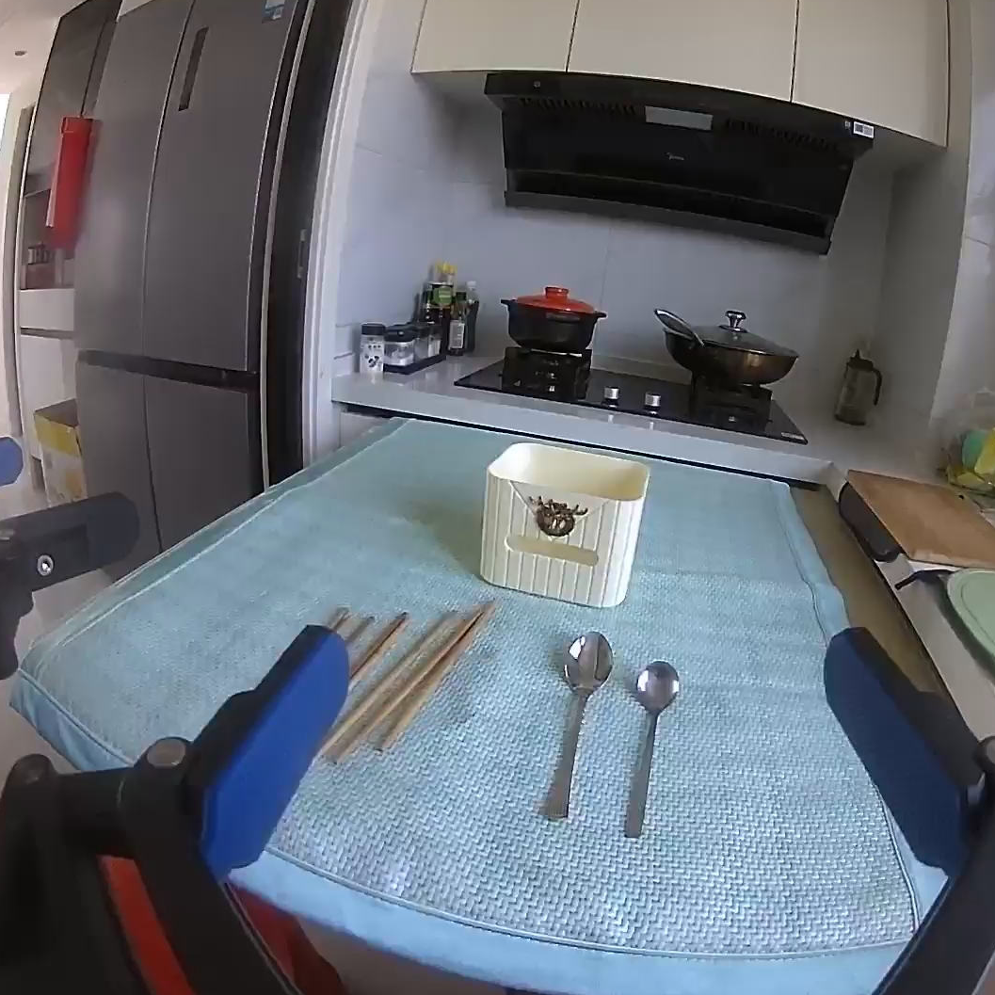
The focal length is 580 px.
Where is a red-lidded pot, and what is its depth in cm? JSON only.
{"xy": [543, 322], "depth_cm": 128.7}
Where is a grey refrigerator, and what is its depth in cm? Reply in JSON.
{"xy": [171, 246], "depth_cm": 106.0}
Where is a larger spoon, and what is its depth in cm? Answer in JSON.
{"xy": [590, 658], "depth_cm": 47.9}
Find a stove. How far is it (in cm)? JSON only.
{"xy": [527, 373], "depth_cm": 131.3}
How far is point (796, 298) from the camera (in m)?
1.492
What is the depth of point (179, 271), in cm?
107.3
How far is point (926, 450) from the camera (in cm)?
107.3
